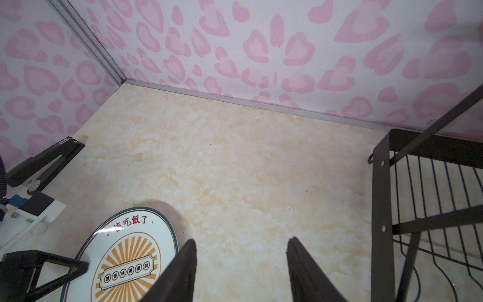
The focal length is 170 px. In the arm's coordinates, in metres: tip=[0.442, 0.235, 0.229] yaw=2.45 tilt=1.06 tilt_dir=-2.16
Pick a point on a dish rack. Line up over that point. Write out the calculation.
Dish rack: pixel (381, 195)
Going straight down, the gripper lands at: (261, 263)
Error right in the image ~ 0.184 m
Error up in the image ~ 0.074 m
Image right, in the arm's axes = (cos(yaw), sin(yaw)) = (cos(2.45), sin(2.45)) = (-0.770, 0.638)
Image up, in the arm's axes = (-sin(yaw), cos(yaw)) = (-0.638, -0.770)
Move = error right * image right + error up * image up = 0.184 * (-0.770, 0.638) + 0.074 * (-0.638, -0.770) = (-0.189, 0.060) m
Goal = tip + move = (0.442, 0.235) + (-0.189, 0.060) = (0.253, 0.295) m
Distance to move = sqrt((-0.189)**2 + 0.060**2) = 0.198 m
Lined up to begin with (within 0.02 m)? 0.198 >= 0.02, so no
